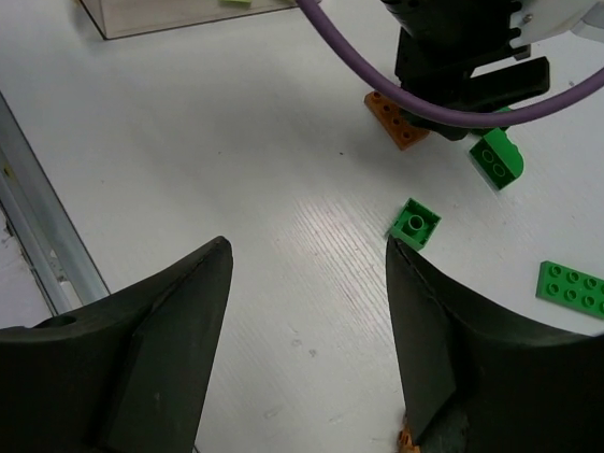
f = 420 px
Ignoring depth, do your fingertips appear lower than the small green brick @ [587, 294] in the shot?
No.
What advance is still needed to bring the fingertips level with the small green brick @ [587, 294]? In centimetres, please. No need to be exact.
It's 8 cm.
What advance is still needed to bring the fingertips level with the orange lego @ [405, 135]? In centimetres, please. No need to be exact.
It's 21 cm.
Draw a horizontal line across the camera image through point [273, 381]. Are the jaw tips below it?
No.
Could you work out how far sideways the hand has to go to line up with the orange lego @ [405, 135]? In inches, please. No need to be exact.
3 in to the right.
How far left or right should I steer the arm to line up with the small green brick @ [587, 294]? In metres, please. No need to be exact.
Best guess: 0.23 m to the right.
